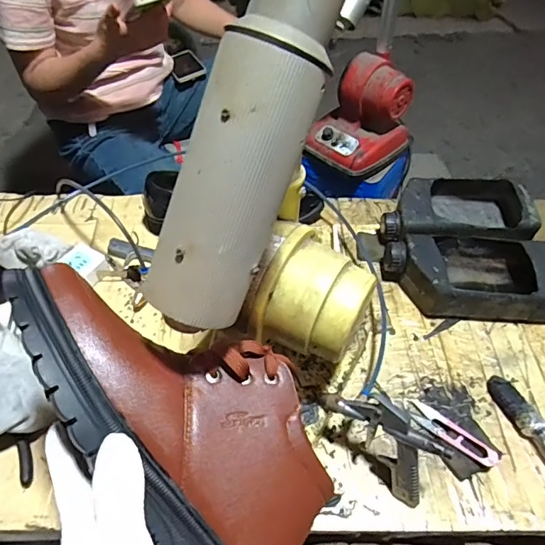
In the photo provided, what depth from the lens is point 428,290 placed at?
1.948 feet

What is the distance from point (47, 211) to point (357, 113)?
68.4cm

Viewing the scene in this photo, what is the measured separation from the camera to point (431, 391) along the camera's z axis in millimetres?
543

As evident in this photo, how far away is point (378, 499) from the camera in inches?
18.22

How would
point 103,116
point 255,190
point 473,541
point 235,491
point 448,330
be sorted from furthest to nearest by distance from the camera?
point 103,116
point 448,330
point 473,541
point 235,491
point 255,190

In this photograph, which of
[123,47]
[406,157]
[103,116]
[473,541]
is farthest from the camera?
[406,157]

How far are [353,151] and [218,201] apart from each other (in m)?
0.838

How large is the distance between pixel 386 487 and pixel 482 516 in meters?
0.097

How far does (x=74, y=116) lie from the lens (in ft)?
3.355

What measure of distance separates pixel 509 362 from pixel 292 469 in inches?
15.22

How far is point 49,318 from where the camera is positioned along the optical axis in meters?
0.287

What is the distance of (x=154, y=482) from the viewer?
0.281 meters

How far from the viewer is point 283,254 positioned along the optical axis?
0.387 m

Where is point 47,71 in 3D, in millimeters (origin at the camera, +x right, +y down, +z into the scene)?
(-433, -388, 865)

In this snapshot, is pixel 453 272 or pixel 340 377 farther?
pixel 453 272

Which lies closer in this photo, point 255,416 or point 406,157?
point 255,416

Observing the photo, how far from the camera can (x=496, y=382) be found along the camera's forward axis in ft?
1.780

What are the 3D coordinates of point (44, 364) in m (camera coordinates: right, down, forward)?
(-0.137, 0.055, 0.270)

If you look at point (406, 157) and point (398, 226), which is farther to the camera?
point (406, 157)

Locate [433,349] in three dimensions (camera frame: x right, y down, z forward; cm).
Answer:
(21.0, 10.0, 58.3)

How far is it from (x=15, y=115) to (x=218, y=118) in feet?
6.830

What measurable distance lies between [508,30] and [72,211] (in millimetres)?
2445

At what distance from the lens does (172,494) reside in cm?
28.4
